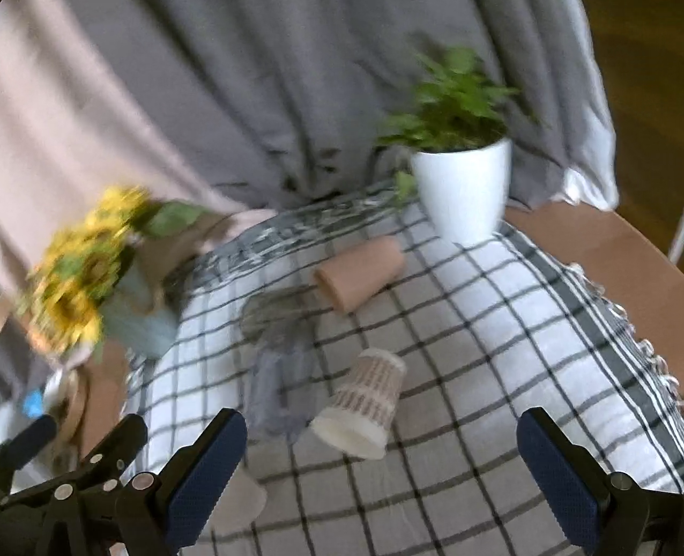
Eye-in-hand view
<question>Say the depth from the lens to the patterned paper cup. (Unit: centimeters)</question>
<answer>26.9 centimetres</answer>
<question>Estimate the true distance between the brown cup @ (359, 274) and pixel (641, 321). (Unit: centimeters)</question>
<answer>36.6 centimetres</answer>
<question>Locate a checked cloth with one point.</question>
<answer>(461, 333)</answer>
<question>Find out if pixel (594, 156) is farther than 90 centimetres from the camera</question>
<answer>no</answer>
